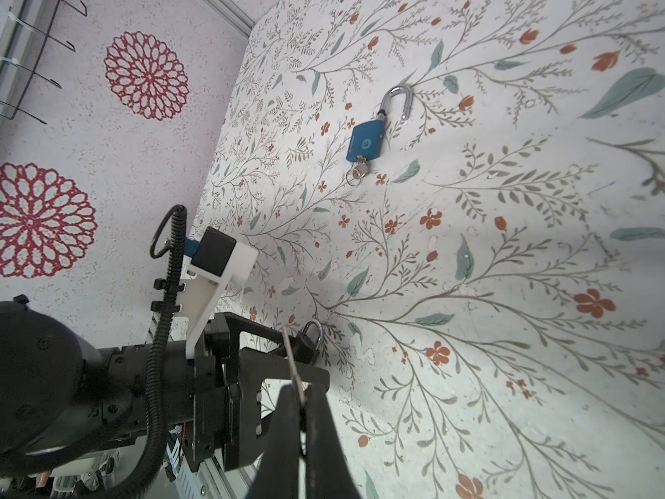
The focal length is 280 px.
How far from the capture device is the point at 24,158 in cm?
46.4

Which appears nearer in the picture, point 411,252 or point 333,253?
point 411,252

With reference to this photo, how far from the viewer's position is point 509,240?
7.73 inches

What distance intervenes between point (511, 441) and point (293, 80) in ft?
1.605

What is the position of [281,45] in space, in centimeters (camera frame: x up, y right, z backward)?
(36.5, -9.9, -51.6)

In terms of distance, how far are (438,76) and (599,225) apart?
0.173 meters

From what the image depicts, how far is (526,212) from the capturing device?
7.64 inches

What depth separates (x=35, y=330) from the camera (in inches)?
4.70

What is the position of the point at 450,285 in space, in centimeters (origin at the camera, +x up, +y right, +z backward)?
(-2.4, 8.4, -21.4)

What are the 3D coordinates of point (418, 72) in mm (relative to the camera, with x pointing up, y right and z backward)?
(163, 82, -281)

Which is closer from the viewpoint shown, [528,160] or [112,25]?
[528,160]

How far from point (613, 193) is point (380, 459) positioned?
0.217 meters

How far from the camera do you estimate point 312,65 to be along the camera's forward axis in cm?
42.1

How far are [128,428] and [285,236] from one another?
24.2 cm

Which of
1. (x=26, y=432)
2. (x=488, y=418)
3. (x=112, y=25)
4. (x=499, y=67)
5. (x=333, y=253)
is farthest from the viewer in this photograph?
(x=112, y=25)

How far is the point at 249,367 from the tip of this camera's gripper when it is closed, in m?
0.097

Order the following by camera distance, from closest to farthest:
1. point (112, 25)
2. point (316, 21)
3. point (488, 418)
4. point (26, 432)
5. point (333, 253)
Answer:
point (26, 432), point (488, 418), point (333, 253), point (316, 21), point (112, 25)

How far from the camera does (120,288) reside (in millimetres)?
604

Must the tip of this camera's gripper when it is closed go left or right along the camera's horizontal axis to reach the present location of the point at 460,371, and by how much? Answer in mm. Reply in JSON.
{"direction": "right", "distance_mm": 95}

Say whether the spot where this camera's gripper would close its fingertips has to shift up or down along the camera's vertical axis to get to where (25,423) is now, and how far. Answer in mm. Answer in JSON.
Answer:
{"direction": "down", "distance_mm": 21}

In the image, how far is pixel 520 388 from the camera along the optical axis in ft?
0.575

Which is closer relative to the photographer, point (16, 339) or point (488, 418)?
point (16, 339)

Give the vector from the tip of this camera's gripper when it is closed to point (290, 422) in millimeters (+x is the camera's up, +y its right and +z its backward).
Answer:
(5, 0, 20)

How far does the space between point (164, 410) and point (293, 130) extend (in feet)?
1.186

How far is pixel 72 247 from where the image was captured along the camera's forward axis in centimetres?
53.2

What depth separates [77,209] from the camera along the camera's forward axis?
53.0 centimetres

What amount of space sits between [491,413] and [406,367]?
0.057 metres
